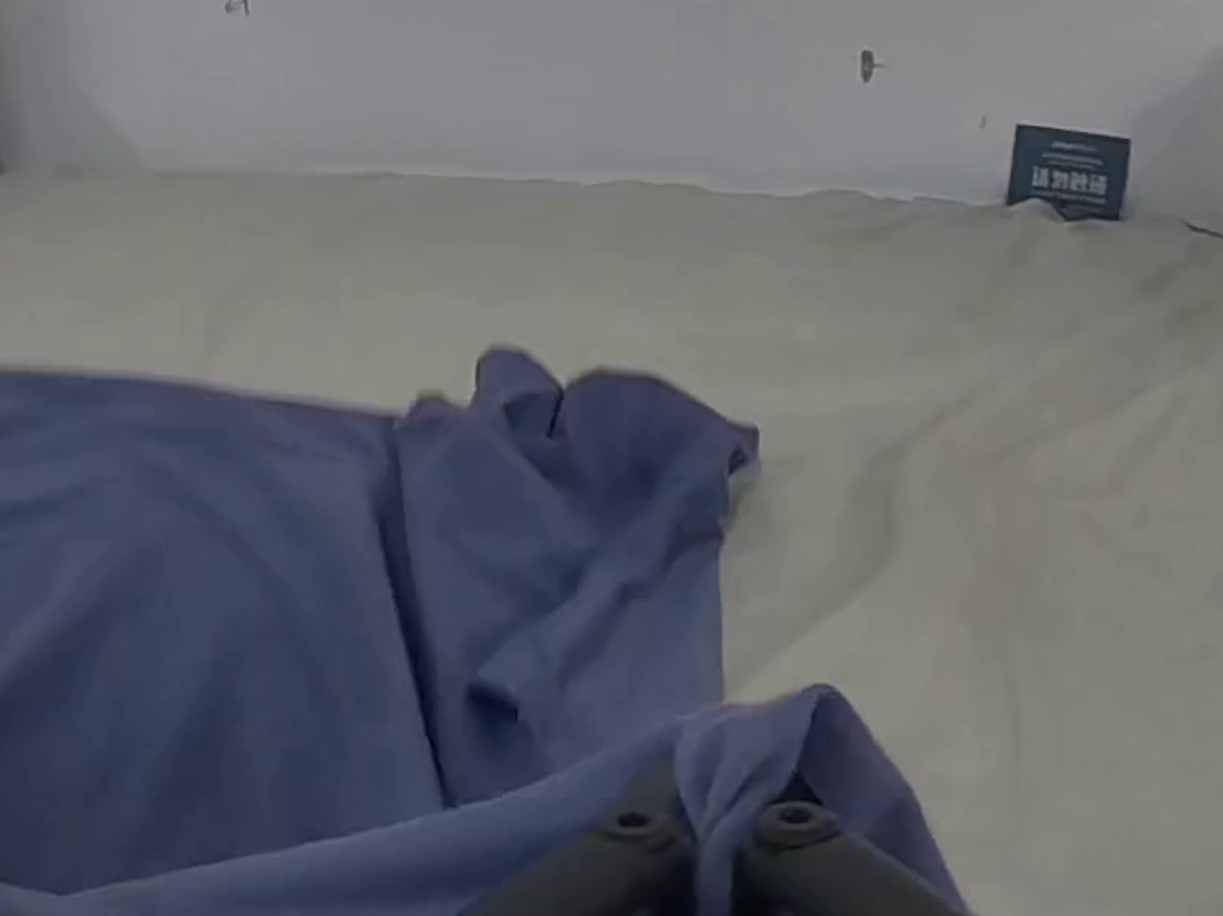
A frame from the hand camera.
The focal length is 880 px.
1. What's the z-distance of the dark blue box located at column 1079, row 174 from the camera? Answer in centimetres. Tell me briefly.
Close to 120.6 cm.
